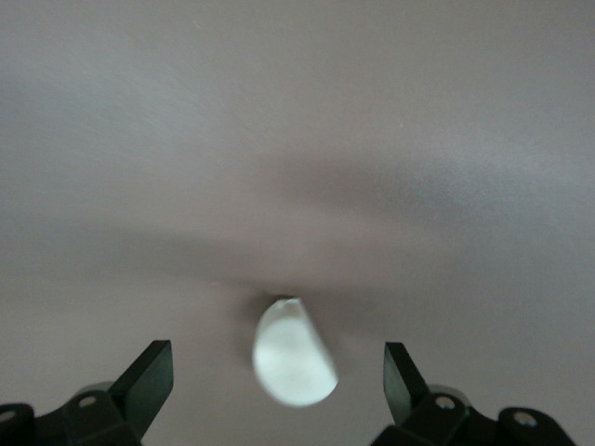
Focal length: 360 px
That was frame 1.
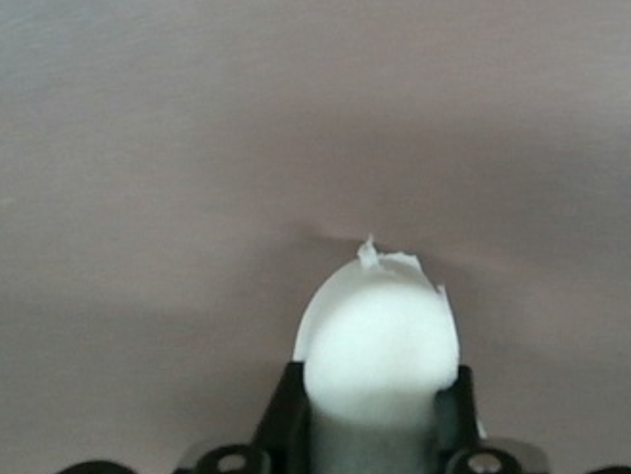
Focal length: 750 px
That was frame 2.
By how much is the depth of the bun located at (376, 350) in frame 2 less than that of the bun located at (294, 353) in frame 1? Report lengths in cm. 7.5 cm
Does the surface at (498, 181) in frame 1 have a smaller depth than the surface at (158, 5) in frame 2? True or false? false
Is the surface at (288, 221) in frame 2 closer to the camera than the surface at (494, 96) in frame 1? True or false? true
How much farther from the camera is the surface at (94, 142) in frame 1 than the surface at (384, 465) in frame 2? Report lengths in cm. 6.9 cm
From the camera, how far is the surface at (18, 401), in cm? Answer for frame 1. 25.3 cm
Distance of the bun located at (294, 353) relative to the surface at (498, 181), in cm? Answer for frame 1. 17.1 cm
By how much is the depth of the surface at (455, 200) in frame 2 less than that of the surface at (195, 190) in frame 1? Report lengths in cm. 5.0 cm
